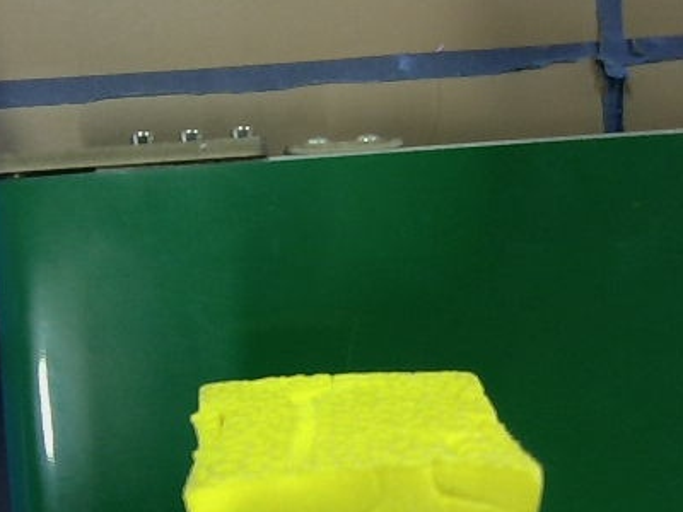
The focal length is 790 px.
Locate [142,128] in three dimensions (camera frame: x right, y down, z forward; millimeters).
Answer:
(-73, -46, 283)

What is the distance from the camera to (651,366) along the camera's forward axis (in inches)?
9.01

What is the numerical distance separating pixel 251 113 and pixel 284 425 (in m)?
0.168

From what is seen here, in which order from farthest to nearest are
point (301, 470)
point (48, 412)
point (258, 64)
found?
point (258, 64)
point (48, 412)
point (301, 470)

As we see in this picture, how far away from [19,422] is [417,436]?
0.420 ft

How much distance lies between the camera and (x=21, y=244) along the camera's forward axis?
0.212m

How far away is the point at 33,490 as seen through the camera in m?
0.213

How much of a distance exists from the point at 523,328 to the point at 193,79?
147mm

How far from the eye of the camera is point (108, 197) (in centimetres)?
21.3

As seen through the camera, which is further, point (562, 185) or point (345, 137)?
point (345, 137)

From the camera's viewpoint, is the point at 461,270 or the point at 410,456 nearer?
the point at 410,456

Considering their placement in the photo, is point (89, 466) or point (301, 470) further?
point (89, 466)

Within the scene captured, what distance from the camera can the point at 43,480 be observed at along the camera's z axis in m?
0.213

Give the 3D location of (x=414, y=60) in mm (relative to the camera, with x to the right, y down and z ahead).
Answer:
(27, -72, 293)

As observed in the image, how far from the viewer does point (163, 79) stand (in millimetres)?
284

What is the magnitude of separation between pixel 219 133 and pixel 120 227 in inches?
3.25

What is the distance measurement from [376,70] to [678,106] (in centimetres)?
11.4

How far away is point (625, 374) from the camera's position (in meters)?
0.228

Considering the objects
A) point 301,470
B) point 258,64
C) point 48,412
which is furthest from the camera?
point 258,64

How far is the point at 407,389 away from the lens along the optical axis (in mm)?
155

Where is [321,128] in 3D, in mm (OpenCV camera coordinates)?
(-7, -47, 290)

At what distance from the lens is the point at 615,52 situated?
30.1 cm
